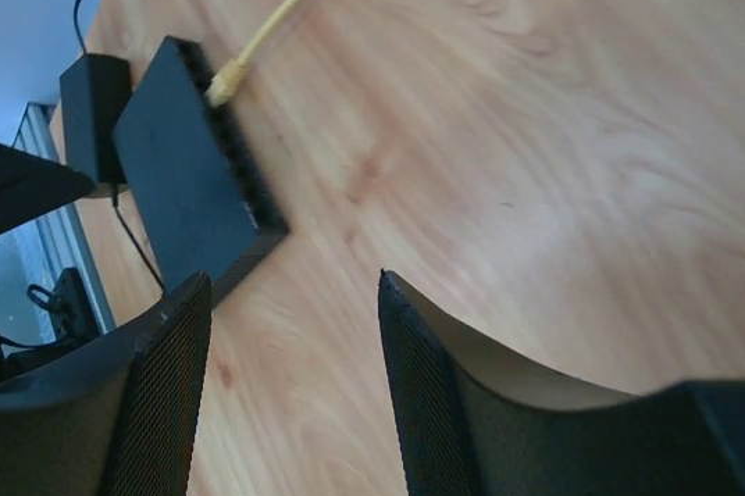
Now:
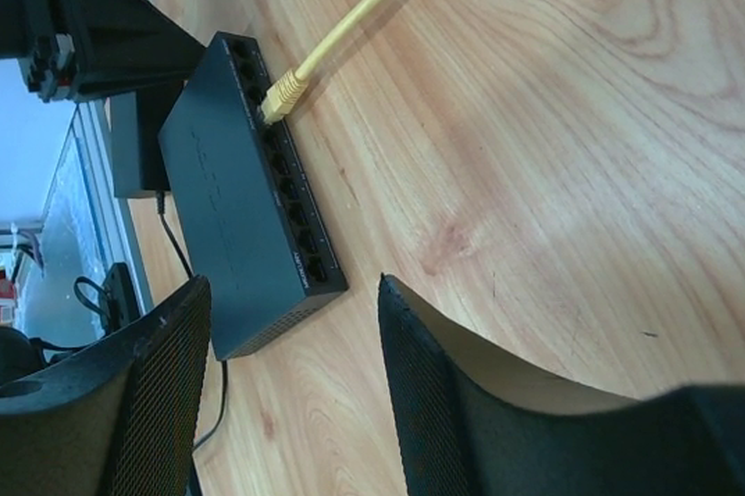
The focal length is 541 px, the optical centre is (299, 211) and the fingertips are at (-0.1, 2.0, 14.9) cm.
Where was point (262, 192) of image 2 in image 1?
[213, 161]
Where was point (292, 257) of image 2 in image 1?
[243, 207]
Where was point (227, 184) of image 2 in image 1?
[180, 161]
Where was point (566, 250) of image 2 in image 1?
[455, 167]
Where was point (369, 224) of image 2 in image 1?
[303, 174]
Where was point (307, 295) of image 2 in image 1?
[256, 234]
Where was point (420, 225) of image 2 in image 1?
[343, 166]
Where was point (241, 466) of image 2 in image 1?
[202, 423]
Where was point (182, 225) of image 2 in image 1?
[140, 210]
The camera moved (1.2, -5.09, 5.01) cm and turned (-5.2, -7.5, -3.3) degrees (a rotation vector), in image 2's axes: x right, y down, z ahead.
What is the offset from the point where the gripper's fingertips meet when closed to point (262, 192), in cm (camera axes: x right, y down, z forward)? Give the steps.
In image 1: (213, 161)
Lens distortion: small
Corrected for the turn = (213, 161) rotated by (5.2, 7.5, 3.3) degrees = (288, 109)
Shift in y = 109 − 192 = -83 px
Pixels from centre = 109 − 211 = -102 px
Depth = (focal length × move down − pixels from centre × move ahead) ÷ shift = (541 × (-5.09) − (-102) × 5.01) ÷ (-83) = (-2753.69 − (-511.02)) ÷ (-83) = -2242.67 ÷ (-83) = 27.0 cm
Right of the camera = (x − centre x) × depth ÷ focal length = (262 − 299) × 27.0 ÷ 541 = -1.8 cm
Down from the camera = (y − centre y) × depth ÷ focal length = (192 − 211) × 27.0 ÷ 541 = -0.9 cm
From the fingertips = (right, down, depth) − fingertips = (-1.8, -0.9, 27.0) − (-0.1, 2.0, 14.9) = (-1.7, -2.9, 12.1) cm
Between the fingers? no
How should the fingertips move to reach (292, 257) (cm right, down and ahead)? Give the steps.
In image 1: (243, 207)
Lens distortion: small
Corrected for the turn = (243, 207) rotated by (5.2, 7.5, 3.3) degrees = (316, 157)
Shift in y = 157 − 257 = -100 px
Pixels from centre = 157 − 211 = -54 px
Depth = (focal length × move down − pixels from centre × move ahead) ÷ shift = (541 × (-5.09) − (-54) × 5.01) ÷ (-100) = (-2753.69 − (-270.54)) ÷ (-100) = -2483.15 ÷ (-100) = 24.8 cm
Right of the camera = (x − centre x) × depth ÷ focal length = (292 − 299) × 24.8 ÷ 541 = -0.3 cm
Down from the camera = (y − centre y) × depth ÷ focal length = (257 − 211) × 24.8 ÷ 541 = 2.1 cm
From the fingertips = (right, down, depth) − fingertips = (-0.3, 2.1, 24.8) − (-0.1, 2.0, 14.9) = (-0.2, 0.1, 9.9) cm
Between the fingers? no
